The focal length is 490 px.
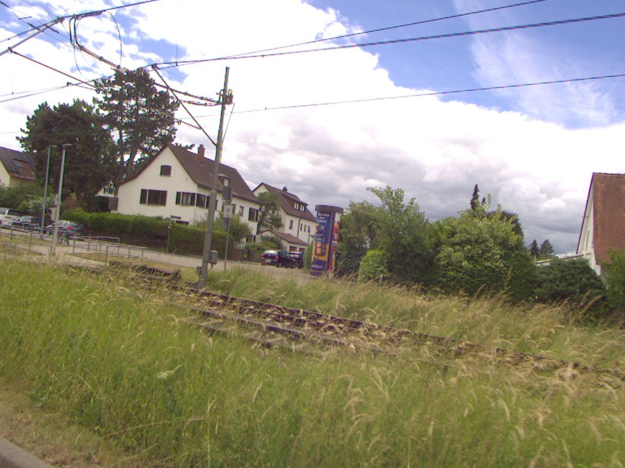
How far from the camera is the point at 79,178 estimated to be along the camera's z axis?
62754mm

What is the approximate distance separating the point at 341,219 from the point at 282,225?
34397 millimetres

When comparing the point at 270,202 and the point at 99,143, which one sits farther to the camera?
the point at 99,143

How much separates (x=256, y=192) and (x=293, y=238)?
964 cm

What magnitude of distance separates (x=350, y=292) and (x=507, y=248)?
728 centimetres

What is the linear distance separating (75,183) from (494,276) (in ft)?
189

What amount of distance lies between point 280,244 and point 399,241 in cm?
3564

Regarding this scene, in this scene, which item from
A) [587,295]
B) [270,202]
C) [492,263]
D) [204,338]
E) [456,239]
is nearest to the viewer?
[204,338]

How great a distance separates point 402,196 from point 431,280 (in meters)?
3.83

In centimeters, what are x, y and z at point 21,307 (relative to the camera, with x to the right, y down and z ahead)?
(-353, 87, 602)

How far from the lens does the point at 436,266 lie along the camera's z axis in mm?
21448

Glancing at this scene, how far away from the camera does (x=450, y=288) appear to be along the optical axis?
20.7 meters

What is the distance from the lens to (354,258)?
2947 cm

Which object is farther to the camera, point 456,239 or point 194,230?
point 194,230

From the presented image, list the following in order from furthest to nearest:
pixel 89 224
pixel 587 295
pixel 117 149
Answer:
1. pixel 117 149
2. pixel 89 224
3. pixel 587 295

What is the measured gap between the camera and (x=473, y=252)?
20535mm

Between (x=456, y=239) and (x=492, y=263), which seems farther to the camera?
(x=456, y=239)

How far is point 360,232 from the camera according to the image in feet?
99.9

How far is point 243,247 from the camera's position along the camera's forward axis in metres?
56.1

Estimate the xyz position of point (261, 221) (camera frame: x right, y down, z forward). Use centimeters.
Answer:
(-629, -146, 6149)

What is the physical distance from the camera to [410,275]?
865 inches

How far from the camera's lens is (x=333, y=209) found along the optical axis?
27.2m

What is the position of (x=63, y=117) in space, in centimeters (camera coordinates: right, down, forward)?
(-3235, -1452, 6611)
